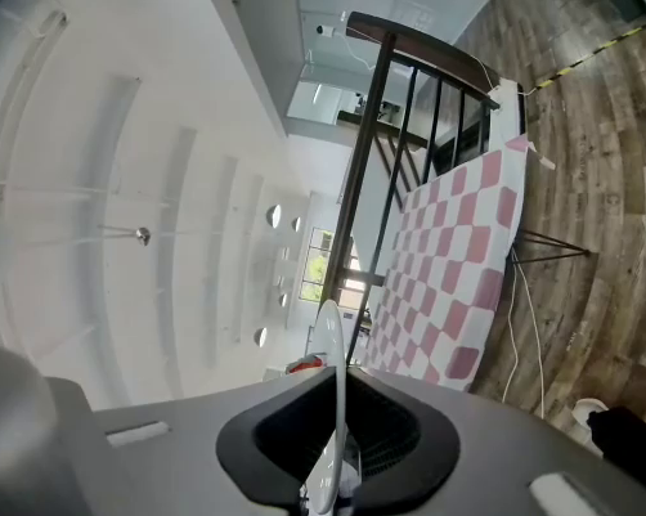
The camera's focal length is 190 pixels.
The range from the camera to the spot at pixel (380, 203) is 2.35m.
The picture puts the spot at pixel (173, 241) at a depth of 2.88m.
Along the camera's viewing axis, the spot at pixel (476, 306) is 0.33m out.
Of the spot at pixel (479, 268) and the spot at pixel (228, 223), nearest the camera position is the spot at pixel (479, 268).
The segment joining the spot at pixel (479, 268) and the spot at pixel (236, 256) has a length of 5.40m.
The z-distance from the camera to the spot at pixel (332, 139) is 3.21m.
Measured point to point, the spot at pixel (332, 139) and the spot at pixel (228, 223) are 2.99m apart.
